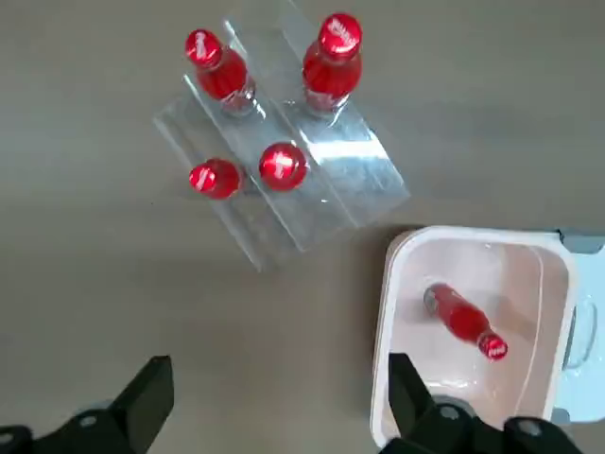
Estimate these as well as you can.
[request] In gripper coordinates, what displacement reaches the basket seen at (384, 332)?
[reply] 11.1 cm right, 11.5 cm down and 30.3 cm forward
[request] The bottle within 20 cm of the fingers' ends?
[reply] Nope
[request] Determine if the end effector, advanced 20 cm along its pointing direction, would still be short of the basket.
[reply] Yep
